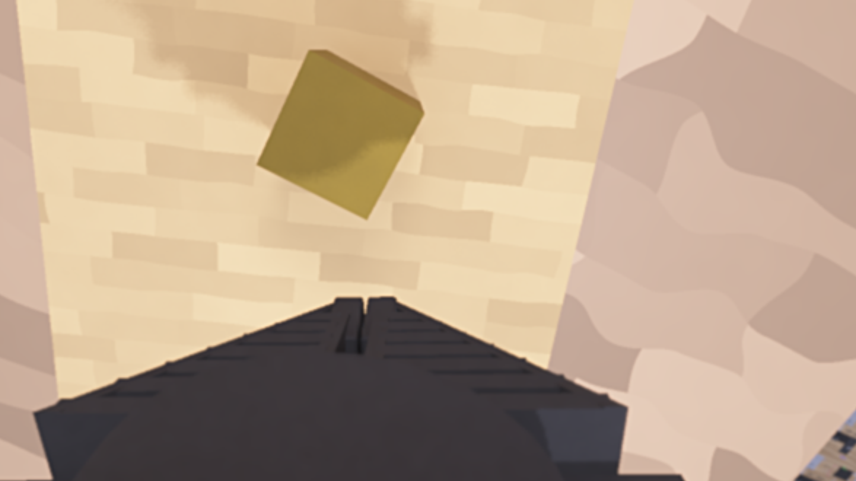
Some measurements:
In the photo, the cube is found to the left of the gripper.
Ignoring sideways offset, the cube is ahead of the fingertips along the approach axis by 10.2 cm.
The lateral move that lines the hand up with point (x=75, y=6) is 13.9 cm to the left.
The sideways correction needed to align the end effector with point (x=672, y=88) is 13.6 cm to the right.
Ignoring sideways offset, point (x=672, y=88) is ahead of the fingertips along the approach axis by 15.5 cm.
